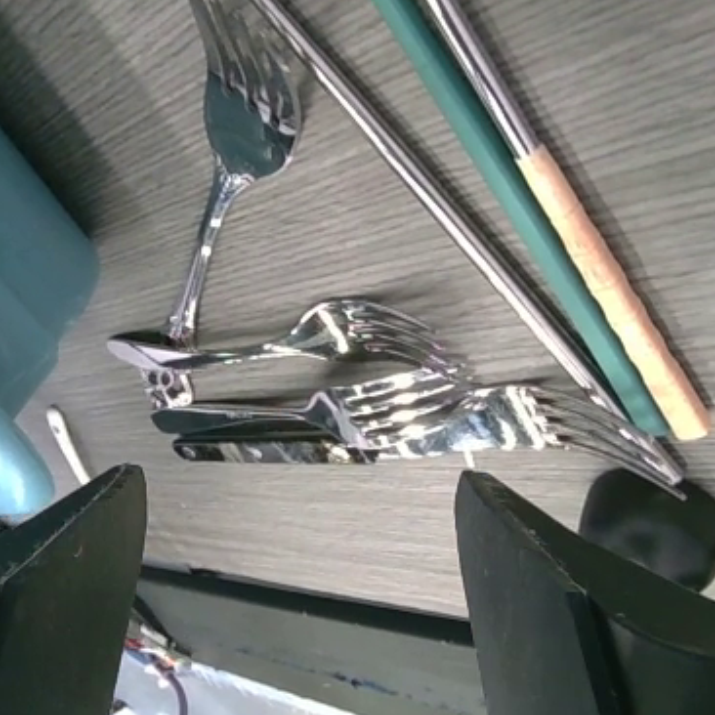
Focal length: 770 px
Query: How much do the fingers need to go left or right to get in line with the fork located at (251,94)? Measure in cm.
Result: 1.2 centimeters left
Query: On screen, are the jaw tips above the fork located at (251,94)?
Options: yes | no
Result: no
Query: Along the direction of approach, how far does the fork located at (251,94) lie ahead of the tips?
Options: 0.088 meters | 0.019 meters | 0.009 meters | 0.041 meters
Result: 0.088 meters
